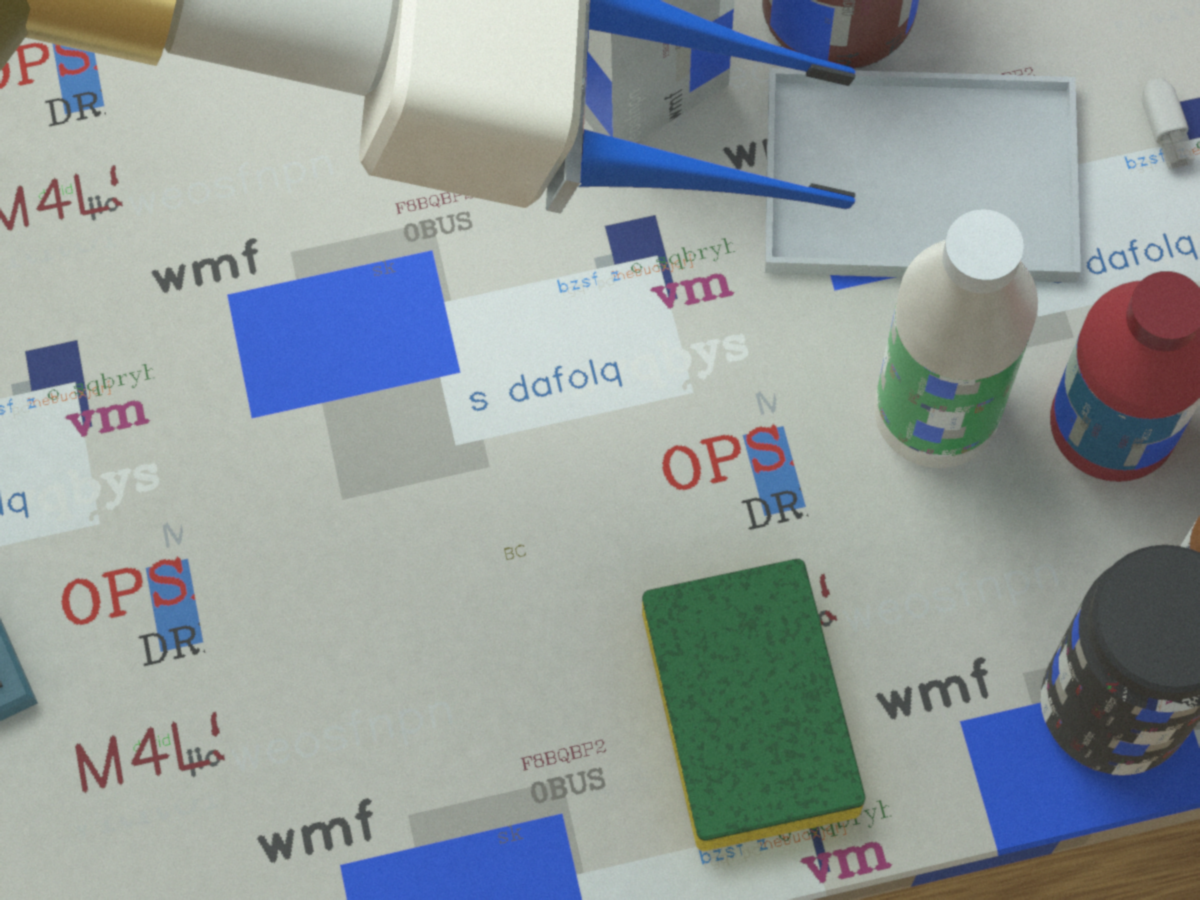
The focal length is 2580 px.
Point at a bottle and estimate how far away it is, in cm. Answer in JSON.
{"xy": [956, 342], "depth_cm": 103.3}
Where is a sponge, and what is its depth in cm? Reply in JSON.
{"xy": [752, 705], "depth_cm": 108.6}
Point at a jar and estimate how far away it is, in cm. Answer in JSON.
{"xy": [1129, 664], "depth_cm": 98.6}
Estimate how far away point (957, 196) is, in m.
1.197
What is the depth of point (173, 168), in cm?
121.1
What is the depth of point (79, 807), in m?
1.103
